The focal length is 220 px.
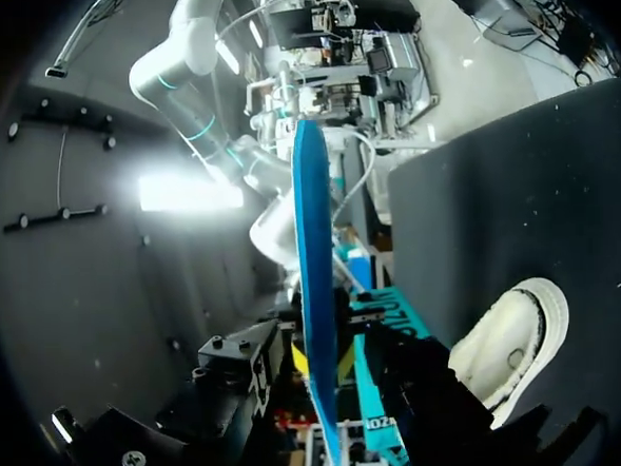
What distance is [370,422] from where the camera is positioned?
0.31 metres

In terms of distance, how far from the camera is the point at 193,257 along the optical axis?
3170 mm

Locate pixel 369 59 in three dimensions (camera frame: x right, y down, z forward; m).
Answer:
(0.445, -1.404, 1.345)

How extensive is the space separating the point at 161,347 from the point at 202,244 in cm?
181.4

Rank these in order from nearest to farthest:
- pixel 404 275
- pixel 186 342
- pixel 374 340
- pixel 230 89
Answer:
pixel 374 340 → pixel 404 275 → pixel 186 342 → pixel 230 89

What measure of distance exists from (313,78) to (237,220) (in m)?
3.43

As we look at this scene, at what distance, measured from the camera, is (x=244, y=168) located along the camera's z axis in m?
0.56

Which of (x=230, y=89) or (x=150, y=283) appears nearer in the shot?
(x=150, y=283)

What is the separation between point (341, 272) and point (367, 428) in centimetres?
34.3

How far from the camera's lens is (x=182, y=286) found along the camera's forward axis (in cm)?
287.3

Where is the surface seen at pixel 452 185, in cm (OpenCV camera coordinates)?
(21.3, -7.6, 28.3)

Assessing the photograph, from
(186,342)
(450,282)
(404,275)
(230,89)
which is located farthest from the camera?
(230,89)

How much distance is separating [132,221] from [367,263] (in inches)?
103.17

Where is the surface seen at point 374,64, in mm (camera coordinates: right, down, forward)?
(482, -1346, 1345)

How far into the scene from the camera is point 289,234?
1.221ft

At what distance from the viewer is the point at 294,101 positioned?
1.55 metres

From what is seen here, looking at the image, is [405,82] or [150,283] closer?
[405,82]

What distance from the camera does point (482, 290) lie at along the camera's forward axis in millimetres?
220

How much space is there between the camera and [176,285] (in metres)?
2.75

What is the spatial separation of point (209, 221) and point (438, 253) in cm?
382.6

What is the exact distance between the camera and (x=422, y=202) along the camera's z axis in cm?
41.3

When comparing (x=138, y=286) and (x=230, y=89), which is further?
(x=230, y=89)

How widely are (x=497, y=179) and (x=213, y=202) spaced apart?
115.20 inches
